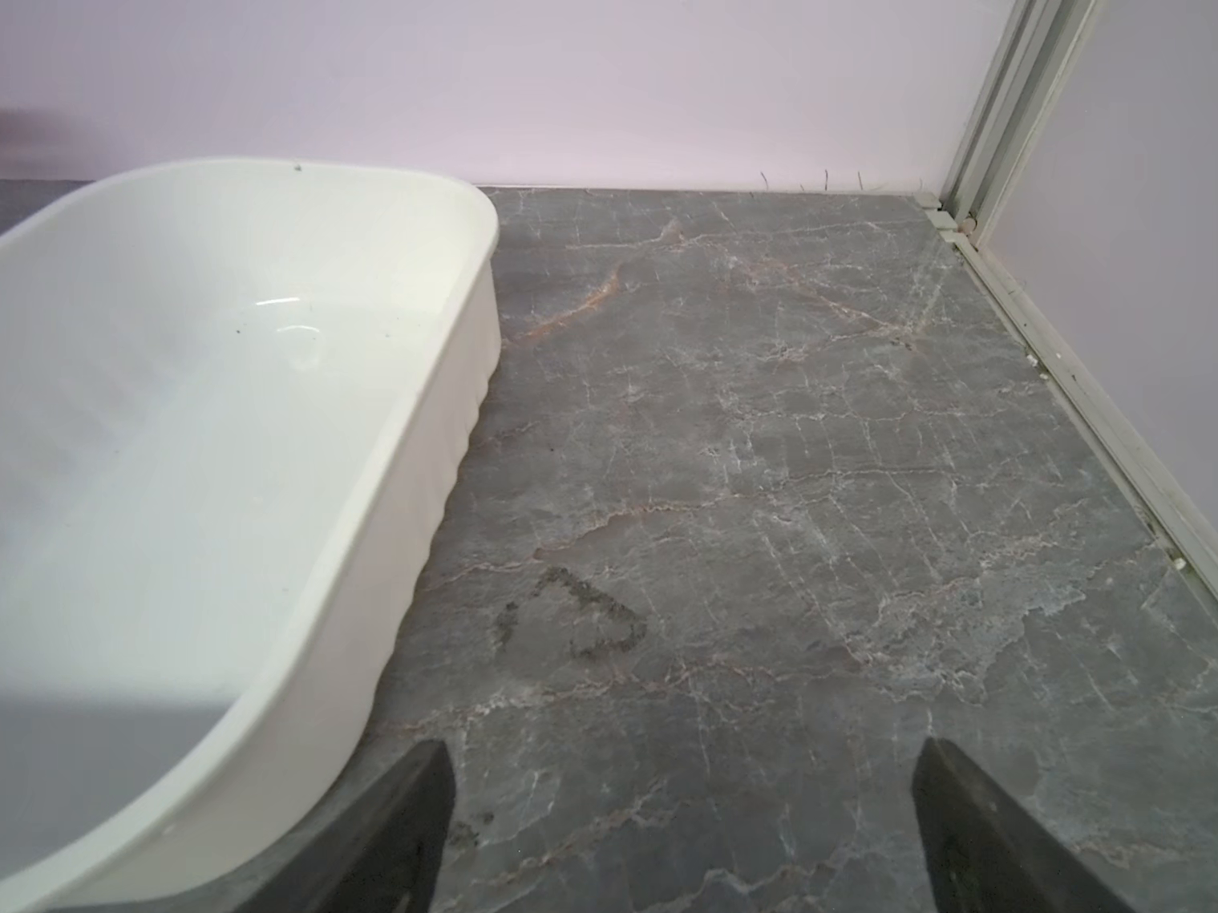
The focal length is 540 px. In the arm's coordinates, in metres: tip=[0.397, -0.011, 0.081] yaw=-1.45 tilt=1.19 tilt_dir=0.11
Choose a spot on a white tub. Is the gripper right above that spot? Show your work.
White tub: at (195, 372)
Going straight down, the gripper lands at: (668, 842)
Error right in the image: about -0.209 m
Error up in the image: about 0.159 m
Image right, in the arm's axes = (cos(yaw), sin(yaw)) = (cos(-1.45), sin(-1.45)) = (0.121, -0.993)
Image up, in the arm's axes = (-sin(yaw), cos(yaw)) = (0.993, 0.121)
Move = error right * image right + error up * image up = -0.209 * (0.121, -0.993) + 0.159 * (0.993, 0.121) = (0.133, 0.227) m
New position = tip + move = (0.397, -0.011) + (0.133, 0.227) = (0.530, 0.216) m
Length of the move = sqrt(0.133^2 + 0.227^2) = 0.263 m
Lined up (within 0.02 m)? 0.263 >= 0.02, so no
